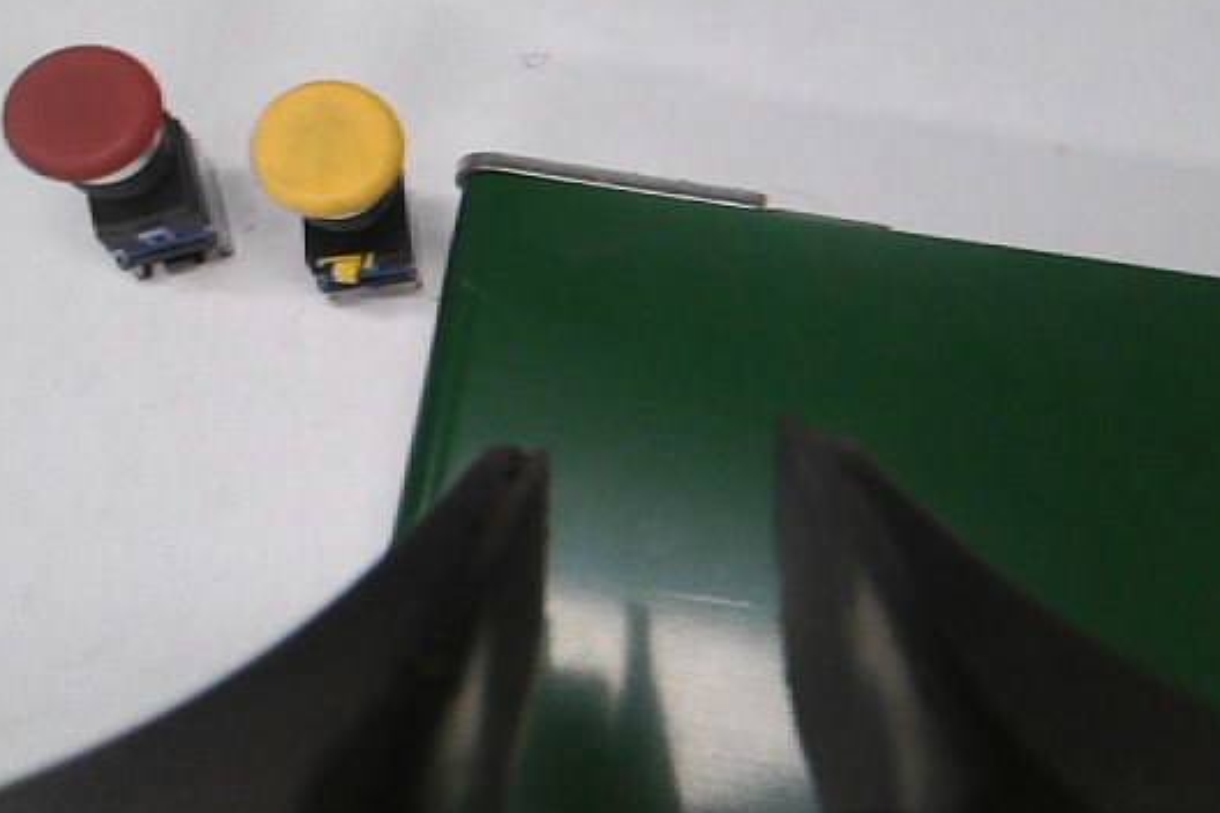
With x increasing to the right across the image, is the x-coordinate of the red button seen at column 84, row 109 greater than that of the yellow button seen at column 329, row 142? no
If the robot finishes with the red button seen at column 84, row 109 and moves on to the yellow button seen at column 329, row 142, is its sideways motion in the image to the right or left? right
